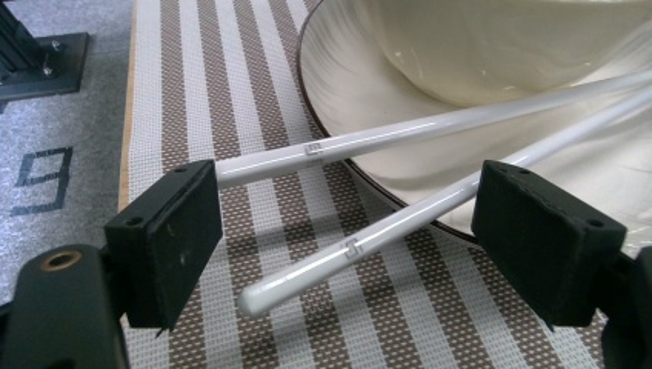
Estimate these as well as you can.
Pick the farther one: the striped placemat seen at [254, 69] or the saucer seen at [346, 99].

It's the striped placemat.

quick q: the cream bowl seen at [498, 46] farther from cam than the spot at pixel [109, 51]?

no

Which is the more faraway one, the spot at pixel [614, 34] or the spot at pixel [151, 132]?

Farther: the spot at pixel [151, 132]

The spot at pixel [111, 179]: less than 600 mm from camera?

no

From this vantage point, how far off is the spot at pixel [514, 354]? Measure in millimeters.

Close to 112 mm.

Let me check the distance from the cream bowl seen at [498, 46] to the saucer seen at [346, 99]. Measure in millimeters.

roughly 69 mm

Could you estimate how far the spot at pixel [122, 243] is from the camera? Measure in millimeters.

I'd estimate 64 mm.

